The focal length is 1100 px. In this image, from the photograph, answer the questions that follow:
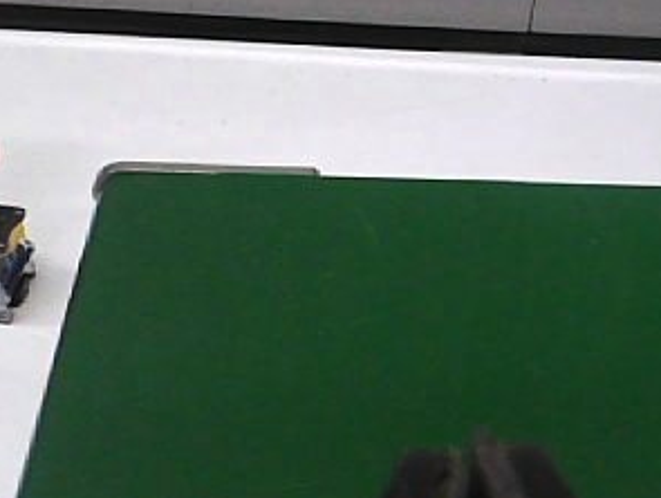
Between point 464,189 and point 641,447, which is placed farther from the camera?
point 464,189

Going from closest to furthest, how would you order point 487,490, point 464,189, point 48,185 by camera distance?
point 487,490 < point 464,189 < point 48,185

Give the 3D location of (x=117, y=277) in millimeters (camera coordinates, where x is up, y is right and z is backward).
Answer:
(-9, -70, -376)

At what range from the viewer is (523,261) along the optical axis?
1.243 feet

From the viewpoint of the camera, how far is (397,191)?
0.40 m

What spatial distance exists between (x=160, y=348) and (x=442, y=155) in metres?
0.21

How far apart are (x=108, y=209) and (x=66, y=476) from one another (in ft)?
0.36

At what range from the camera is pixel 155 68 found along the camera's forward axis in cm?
57.1

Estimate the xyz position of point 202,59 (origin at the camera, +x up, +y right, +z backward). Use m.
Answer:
(0.097, -0.064, -0.577)

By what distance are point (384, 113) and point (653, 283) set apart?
21.1 centimetres

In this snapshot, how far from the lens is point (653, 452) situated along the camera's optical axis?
1.056 ft

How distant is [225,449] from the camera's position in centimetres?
32.7

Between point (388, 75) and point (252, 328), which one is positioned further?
point (388, 75)

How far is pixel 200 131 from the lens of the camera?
0.54 m

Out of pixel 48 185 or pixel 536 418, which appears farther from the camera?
pixel 48 185

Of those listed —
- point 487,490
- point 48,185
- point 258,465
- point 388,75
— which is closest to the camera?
point 487,490

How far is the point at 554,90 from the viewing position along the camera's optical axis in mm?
560

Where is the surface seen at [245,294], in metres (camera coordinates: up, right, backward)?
(-0.015, -0.028, -0.370)

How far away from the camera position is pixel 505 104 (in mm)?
551

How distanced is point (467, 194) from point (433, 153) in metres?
0.13

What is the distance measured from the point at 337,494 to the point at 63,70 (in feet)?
1.07

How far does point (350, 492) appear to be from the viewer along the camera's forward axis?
0.32 m
